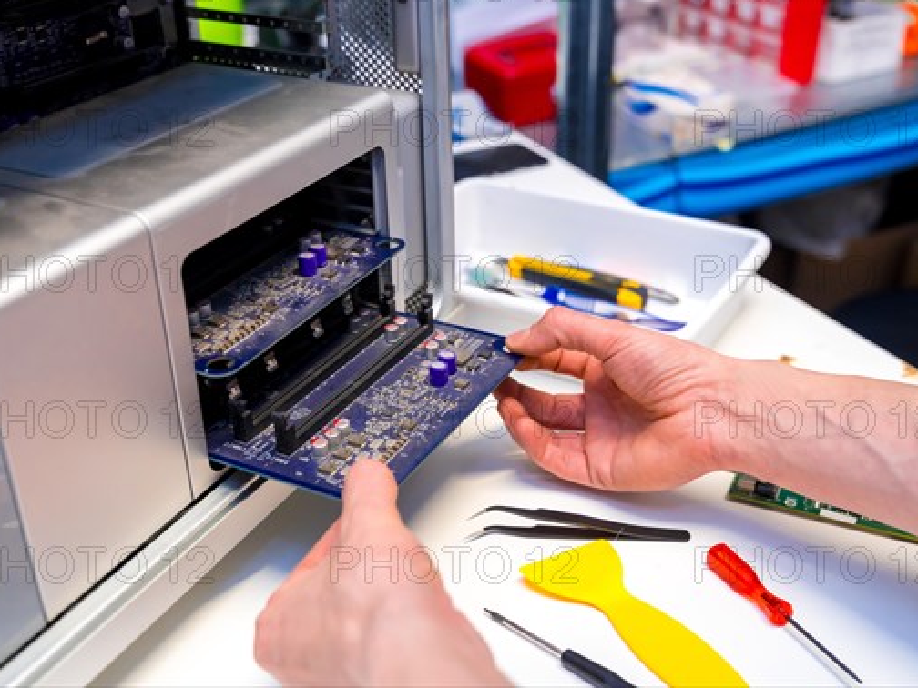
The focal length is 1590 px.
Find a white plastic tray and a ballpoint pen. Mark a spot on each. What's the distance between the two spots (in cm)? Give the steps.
White plastic tray: pixel (601, 248), depth ≈ 115.3 cm
Ballpoint pen: pixel (576, 303), depth ≈ 109.6 cm
Difference across the image ≈ 4.6 cm
Depth difference = 115.3 - 109.6 = 5.7 cm
Distance = √(difference across the image² + depth difference²) = √(4.6² + 5.7²) = 7.3 cm
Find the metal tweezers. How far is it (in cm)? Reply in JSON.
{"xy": [574, 526], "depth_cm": 91.4}
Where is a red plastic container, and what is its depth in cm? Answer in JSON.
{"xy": [516, 75], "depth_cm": 155.2}
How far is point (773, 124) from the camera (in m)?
1.542
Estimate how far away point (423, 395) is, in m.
0.894
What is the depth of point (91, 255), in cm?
76.5
